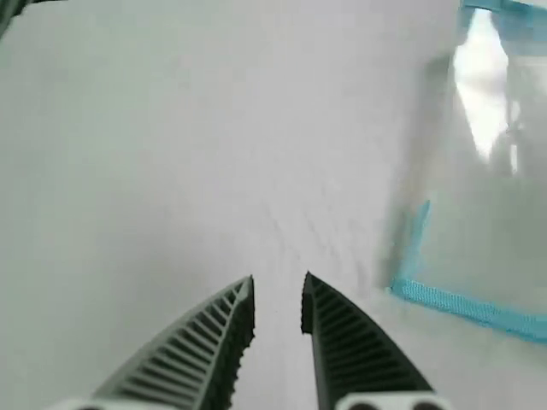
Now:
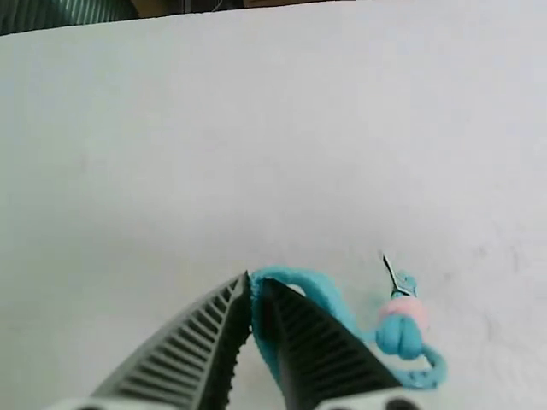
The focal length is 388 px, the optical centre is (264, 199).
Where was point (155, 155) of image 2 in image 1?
[300, 86]
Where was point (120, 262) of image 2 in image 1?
[259, 180]
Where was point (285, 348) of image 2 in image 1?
on the gripper
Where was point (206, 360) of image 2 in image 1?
on the gripper
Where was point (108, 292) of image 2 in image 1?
[245, 207]
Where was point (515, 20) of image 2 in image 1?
out of view
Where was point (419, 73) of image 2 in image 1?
out of view
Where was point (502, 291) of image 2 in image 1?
out of view
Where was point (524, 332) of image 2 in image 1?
out of view
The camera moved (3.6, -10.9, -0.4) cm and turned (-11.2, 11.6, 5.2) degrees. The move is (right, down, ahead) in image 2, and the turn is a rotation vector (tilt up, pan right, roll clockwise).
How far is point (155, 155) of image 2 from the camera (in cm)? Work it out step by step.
Match in image 1: (300, 86)
Lens distortion: small
Corrected for the turn = (300, 86) rotated by (11.2, -11.6, -5.2) degrees = (206, -3)
Disparity in y = -3 − 155 = -158 px
Pixels from centre = -3 − 199 = -202 px
Depth = (focal length × move down − pixels from centre × move ahead) / disparity = (388 × (-10.9) − (-202) × (-0.4)) / (-158) = (-4229.2 − 80.8) / (-158) = -4310 / (-158) = 27.3 cm
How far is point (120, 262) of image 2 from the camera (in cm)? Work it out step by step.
Match in image 1: (259, 180)
Lens distortion: small
Corrected for the turn = (259, 180) rotated by (11.2, -11.6, -5.2) degrees = (172, 105)
Disparity in y = 105 − 262 = -157 px
Pixels from centre = 105 − 199 = -94 px
Depth = (focal length × move down − pixels from centre × move ahead) / disparity = (388 × (-10.9) − (-94) × (-0.4)) / (-157) = (-4229.2 − 37.6) / (-157) = -4266.8 / (-157) = 27.2 cm
